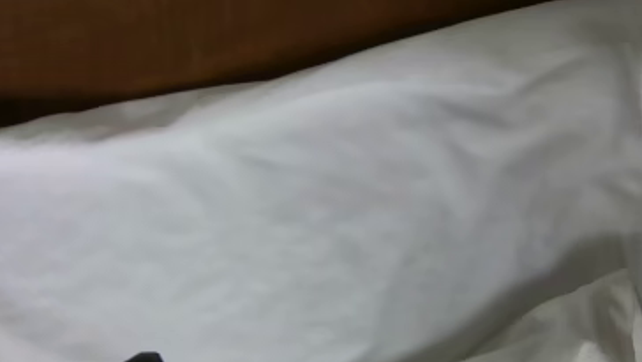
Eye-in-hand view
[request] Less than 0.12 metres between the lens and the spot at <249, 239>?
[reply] no
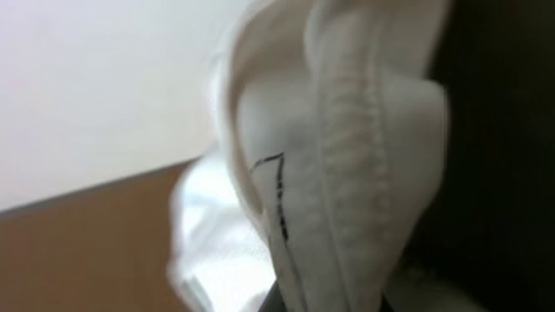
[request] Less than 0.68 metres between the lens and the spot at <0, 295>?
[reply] yes
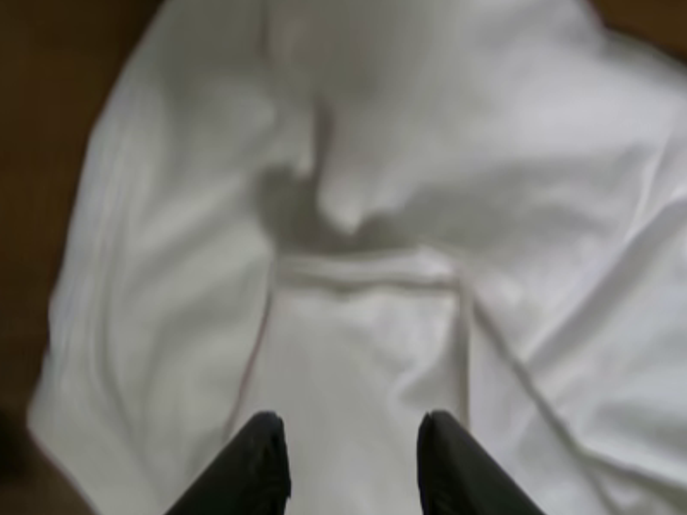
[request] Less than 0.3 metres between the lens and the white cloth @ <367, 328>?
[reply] yes
